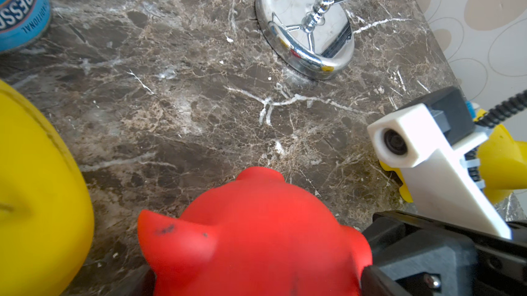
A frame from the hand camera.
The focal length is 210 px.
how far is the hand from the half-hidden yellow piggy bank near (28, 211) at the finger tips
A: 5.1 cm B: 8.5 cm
B: 8.5 cm
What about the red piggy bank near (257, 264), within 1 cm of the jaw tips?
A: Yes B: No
B: No
